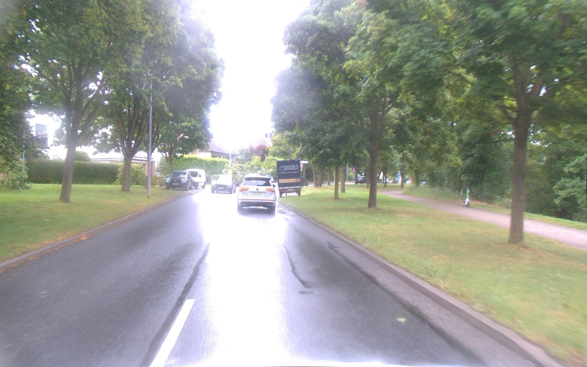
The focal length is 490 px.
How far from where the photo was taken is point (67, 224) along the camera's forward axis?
43.6 ft

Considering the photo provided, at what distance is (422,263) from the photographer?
325 inches

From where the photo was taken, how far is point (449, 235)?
12.5 metres

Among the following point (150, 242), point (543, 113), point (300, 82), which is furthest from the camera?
point (300, 82)

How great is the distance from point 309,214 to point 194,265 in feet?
38.6

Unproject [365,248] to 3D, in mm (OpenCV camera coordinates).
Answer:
(1422, 1387, 10515)

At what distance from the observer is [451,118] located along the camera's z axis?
2170 cm

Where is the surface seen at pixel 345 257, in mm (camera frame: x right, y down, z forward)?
(953, 1481, 9901)

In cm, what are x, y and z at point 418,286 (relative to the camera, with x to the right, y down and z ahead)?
(174, 146, 715)

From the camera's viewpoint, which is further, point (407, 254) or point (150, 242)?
point (150, 242)

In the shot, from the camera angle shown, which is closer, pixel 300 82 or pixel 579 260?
pixel 579 260

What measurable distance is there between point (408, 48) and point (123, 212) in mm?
13293

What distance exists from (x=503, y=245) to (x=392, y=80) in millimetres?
4511

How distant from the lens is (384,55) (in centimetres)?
1134

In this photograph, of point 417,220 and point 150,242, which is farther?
point 417,220

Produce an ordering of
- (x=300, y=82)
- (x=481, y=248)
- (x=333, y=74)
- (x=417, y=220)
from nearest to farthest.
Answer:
1. (x=481, y=248)
2. (x=417, y=220)
3. (x=300, y=82)
4. (x=333, y=74)

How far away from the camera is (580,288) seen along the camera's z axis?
20.8 feet

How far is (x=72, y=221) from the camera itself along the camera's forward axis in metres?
14.4

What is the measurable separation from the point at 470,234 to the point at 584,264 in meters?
4.53

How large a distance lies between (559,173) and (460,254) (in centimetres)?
2663

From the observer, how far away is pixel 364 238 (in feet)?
38.9

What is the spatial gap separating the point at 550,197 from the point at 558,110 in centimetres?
2563

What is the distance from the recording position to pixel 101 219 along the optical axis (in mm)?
15556
